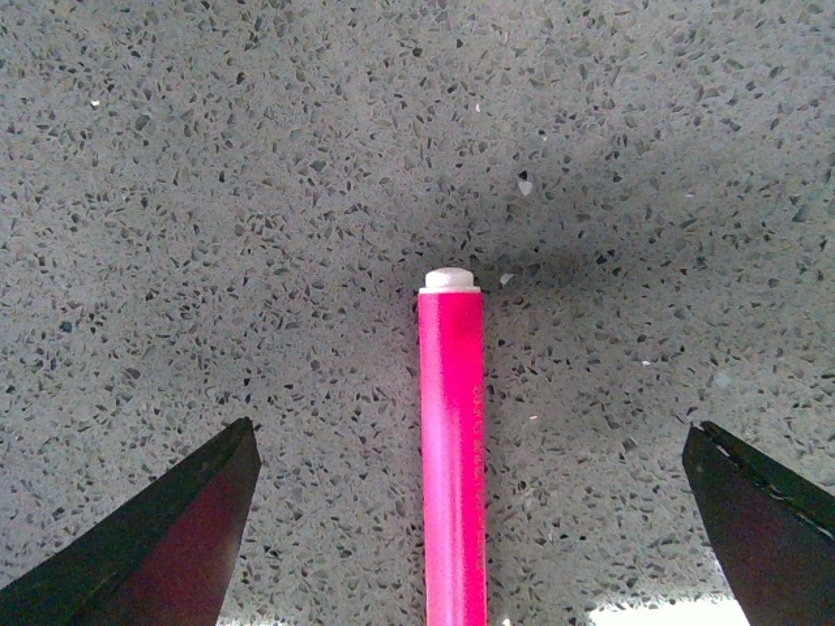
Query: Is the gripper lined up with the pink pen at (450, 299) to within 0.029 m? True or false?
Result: True
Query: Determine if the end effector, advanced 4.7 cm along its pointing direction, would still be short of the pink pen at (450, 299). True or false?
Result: False
